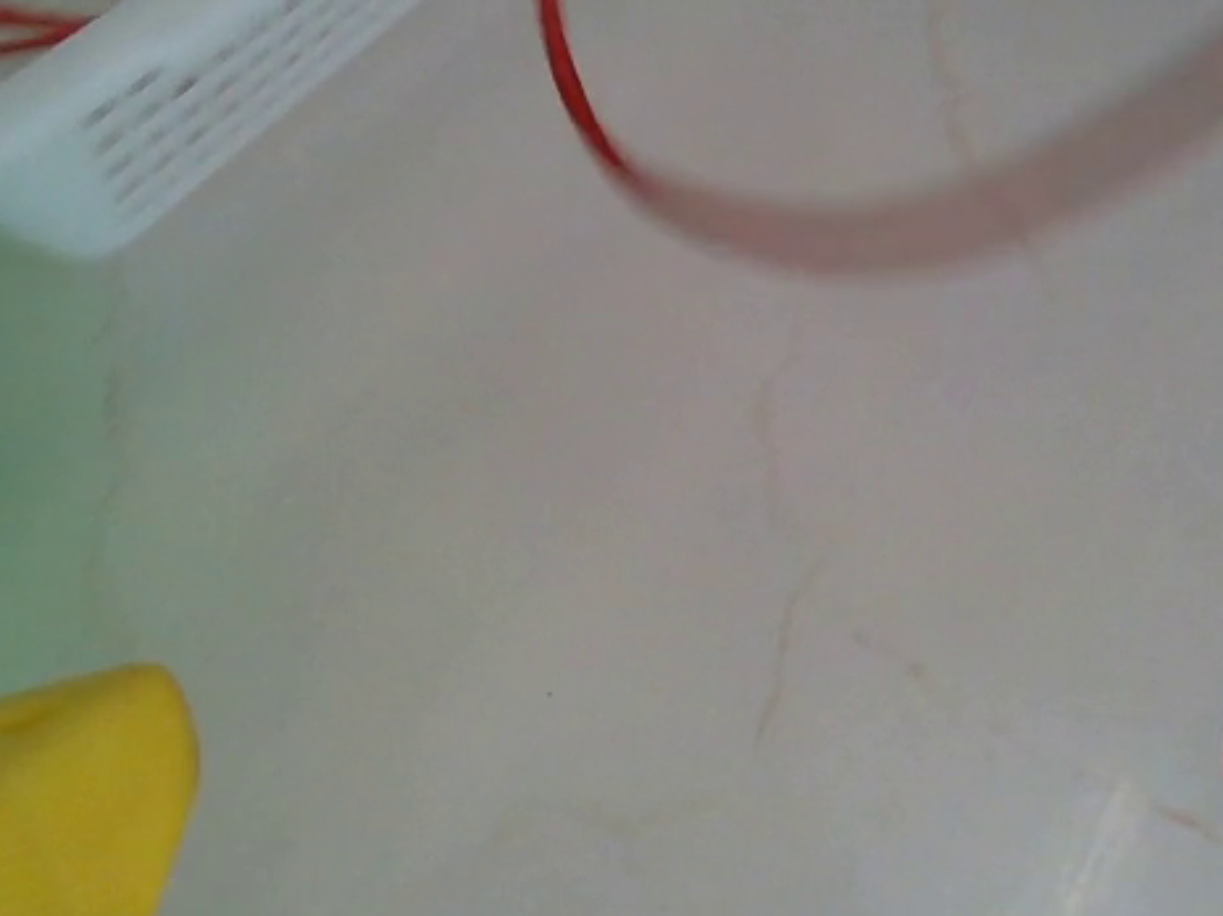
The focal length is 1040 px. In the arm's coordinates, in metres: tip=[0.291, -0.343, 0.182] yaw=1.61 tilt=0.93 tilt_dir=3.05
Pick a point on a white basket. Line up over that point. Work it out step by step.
White basket: pixel (14, 135)
Going straight down, the gripper lands at: (592, 807)
Offset right in the image: about -0.106 m
Offset up in the image: about 0.096 m
Image right, in the arm's axes = (cos(yaw), sin(yaw)) = (cos(1.61), sin(1.61)) = (-0.039, 0.999)
Image up, in the arm's axes = (-sin(yaw), cos(yaw)) = (-0.999, -0.039)
Move = offset right * image right + offset up * image up = -0.106 * (-0.039, 0.999) + 0.096 * (-0.999, -0.039) = (-0.092, -0.110) m
Target = tip + move = (0.291, -0.343) + (-0.092, -0.110) = (0.199, -0.453) m
Length of the move = sqrt((-0.092)^2 + (-0.110)^2) = 0.143 m
Lined up already (within 0.02 m)? 0.143 >= 0.02, so no
